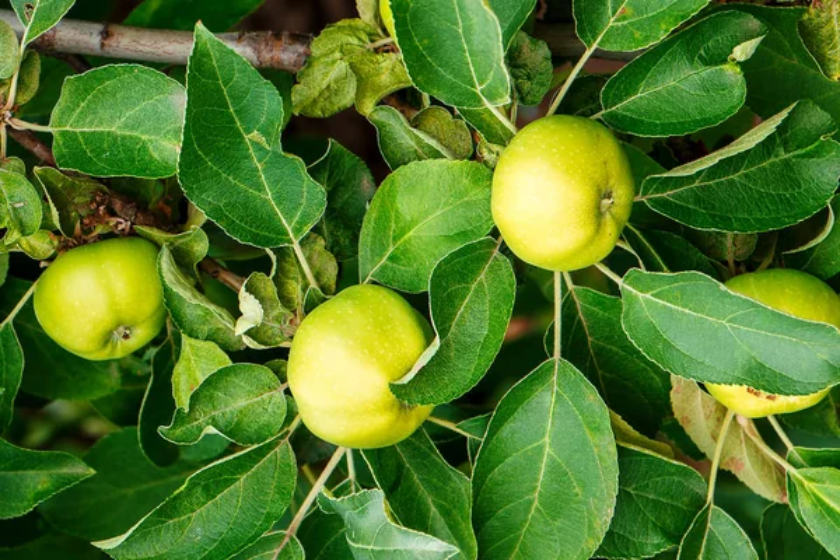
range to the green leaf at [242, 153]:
590 mm.
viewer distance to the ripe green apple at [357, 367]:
572 mm.
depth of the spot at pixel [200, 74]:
560 mm.
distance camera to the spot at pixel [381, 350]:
576 mm.
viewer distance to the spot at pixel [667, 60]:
583 mm.
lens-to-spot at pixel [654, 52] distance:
585 mm.
